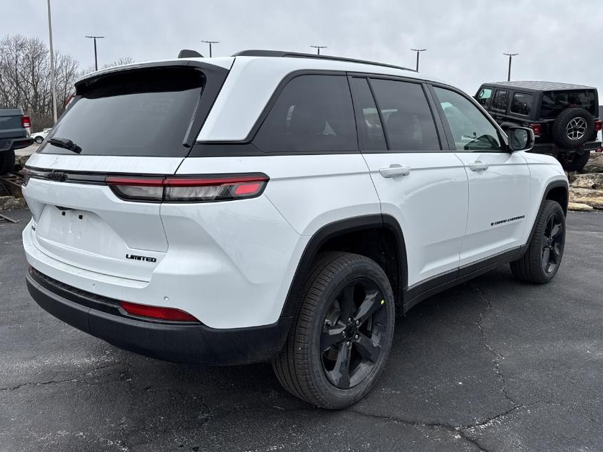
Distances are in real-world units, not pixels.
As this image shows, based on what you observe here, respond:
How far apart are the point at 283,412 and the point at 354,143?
1.49 meters

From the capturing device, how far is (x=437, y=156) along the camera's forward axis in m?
3.33

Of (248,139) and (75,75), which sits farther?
(75,75)

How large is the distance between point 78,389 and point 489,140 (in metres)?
3.34

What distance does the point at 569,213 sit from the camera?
971cm

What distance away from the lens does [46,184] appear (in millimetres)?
2626

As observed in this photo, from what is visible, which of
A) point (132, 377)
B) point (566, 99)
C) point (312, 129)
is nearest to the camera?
point (312, 129)

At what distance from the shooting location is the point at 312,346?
8.17 feet

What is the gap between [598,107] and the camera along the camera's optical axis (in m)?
11.4

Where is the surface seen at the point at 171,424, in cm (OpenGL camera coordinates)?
(-66, -102, -267)

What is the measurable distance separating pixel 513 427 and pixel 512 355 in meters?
0.91

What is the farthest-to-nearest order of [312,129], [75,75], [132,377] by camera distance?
[75,75] → [132,377] → [312,129]

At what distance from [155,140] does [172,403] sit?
1.48 m

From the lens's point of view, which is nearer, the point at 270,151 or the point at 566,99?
the point at 270,151

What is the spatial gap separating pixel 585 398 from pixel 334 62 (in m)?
2.34

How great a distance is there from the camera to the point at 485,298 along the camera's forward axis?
15.1ft

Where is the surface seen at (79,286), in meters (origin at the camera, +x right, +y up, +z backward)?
(-1.07, -0.29, -2.49)

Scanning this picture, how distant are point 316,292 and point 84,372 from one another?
172 centimetres

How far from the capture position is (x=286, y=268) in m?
2.32

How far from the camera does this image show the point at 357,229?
2.67 metres

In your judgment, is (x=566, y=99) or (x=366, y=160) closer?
(x=366, y=160)

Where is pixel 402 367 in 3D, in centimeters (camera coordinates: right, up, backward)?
(64, -89, -329)

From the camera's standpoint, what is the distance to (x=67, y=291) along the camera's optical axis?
8.46 ft
